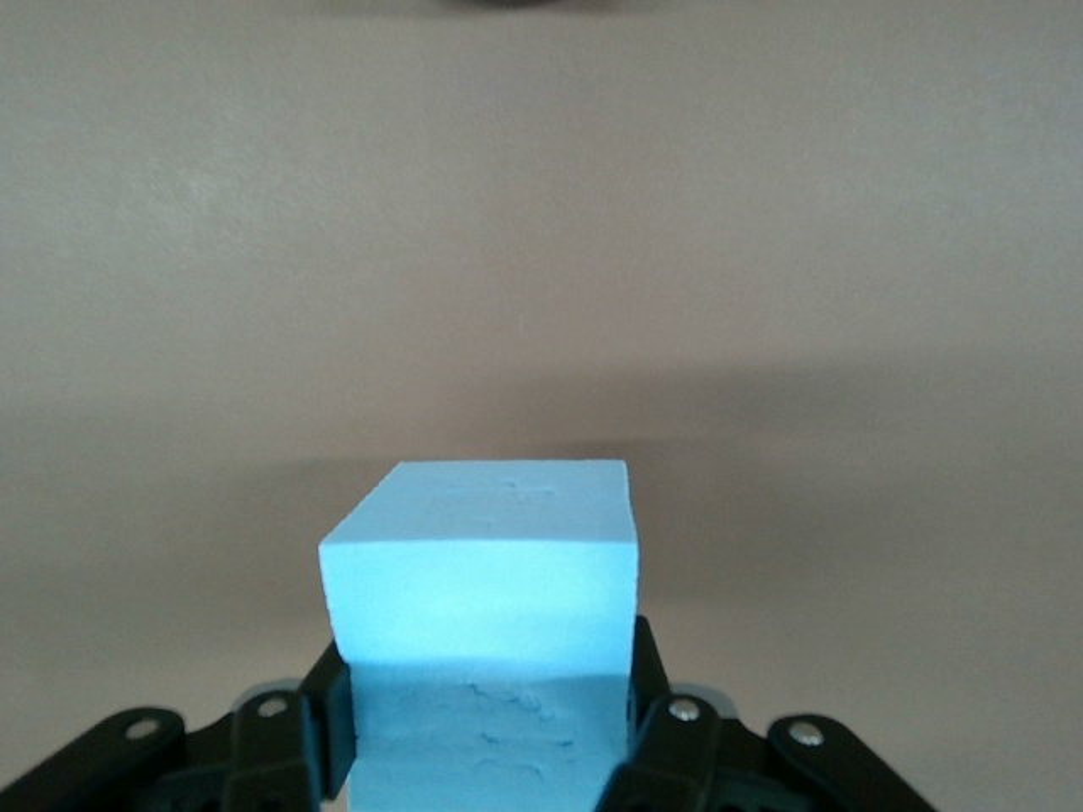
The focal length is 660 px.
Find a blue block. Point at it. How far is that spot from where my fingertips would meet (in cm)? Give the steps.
Where the fingertips would meet: at (502, 647), depth ≈ 16.4 cm
Blue block: at (479, 579), depth ≈ 12.8 cm
Forward = object depth − fingertip depth = 12.8 − 16.4 = -3.6 cm
Right of the fingertips ≈ -0.2 cm
Down from the fingertips ≈ -2.6 cm
Total distance = √(forward² + right² + down²) = √((-3.6)² + (-0.2)² + (-2.6)²) = 4.4 cm
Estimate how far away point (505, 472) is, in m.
0.173
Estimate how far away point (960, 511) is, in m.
0.288
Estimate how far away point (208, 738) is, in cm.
11.3
